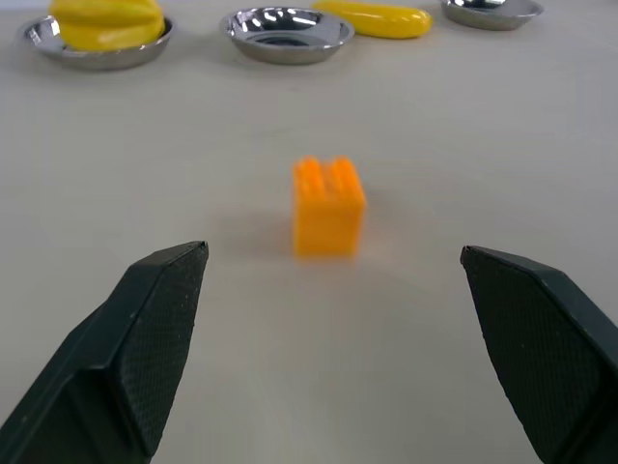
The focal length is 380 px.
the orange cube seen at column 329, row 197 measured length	4.8cm
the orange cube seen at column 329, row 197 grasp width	3.3cm
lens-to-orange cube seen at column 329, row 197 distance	18.0cm
